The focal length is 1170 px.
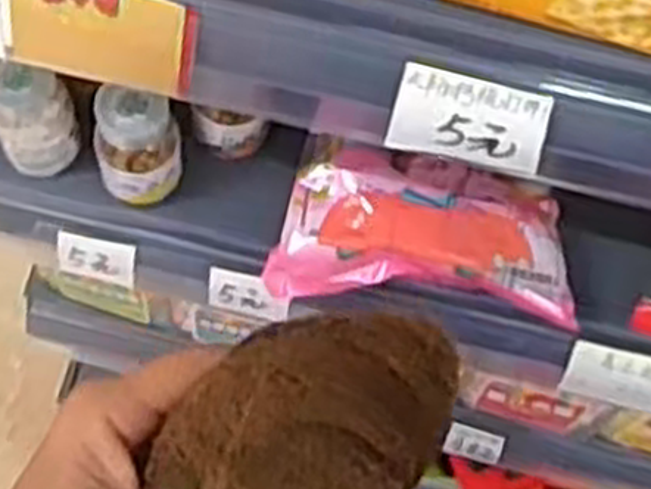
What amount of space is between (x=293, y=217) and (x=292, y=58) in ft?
0.273

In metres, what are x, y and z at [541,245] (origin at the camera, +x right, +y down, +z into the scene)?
(0.109, 0.000, 0.605)

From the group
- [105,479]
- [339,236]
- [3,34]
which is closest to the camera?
[105,479]

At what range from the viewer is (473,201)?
1.968ft

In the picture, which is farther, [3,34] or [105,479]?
[3,34]

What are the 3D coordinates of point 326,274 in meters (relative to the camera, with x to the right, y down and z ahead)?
(0.000, 0.015, 0.591)

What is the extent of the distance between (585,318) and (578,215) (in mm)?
56

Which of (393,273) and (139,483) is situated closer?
(139,483)

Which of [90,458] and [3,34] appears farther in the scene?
[3,34]

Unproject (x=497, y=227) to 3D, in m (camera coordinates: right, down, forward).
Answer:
(0.086, -0.009, 0.599)

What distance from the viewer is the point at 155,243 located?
67.8 cm

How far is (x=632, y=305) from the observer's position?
0.623 metres

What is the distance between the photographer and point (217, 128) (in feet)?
2.054

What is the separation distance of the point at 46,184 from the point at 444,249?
8.94 inches

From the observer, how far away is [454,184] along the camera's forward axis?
0.600 metres

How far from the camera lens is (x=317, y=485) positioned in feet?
0.959

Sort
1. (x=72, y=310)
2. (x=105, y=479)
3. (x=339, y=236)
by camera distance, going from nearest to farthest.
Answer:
(x=105, y=479) < (x=339, y=236) < (x=72, y=310)

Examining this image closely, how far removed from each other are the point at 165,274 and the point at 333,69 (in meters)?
0.165

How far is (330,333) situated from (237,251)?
1.157ft

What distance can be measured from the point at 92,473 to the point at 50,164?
326mm

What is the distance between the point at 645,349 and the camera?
0.622 metres

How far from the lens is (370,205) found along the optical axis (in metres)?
0.595

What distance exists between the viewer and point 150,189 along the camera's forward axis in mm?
618
